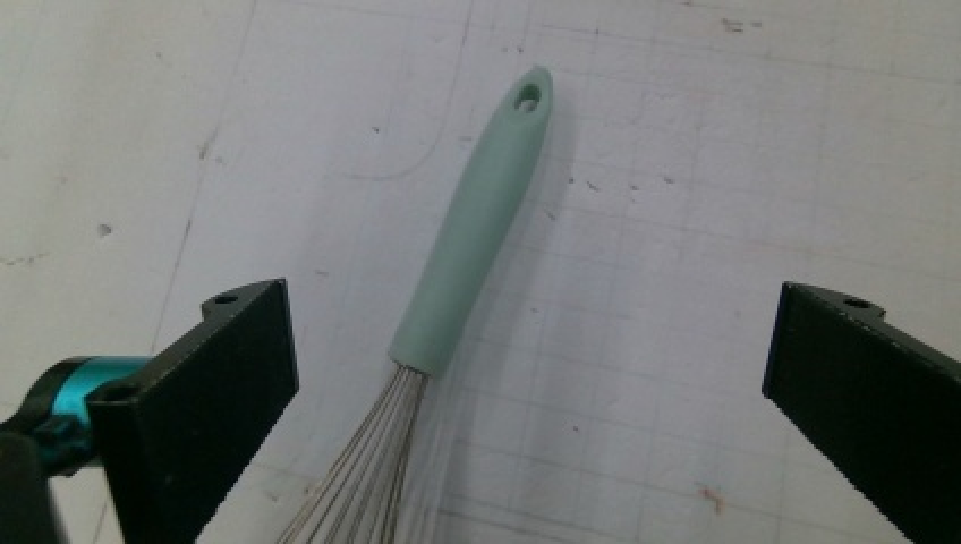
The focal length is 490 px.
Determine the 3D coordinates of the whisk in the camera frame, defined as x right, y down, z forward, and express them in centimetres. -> (-5.1, 9.2, 18.7)
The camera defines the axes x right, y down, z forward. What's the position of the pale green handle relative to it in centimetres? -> (0.5, -3.4, 18.1)
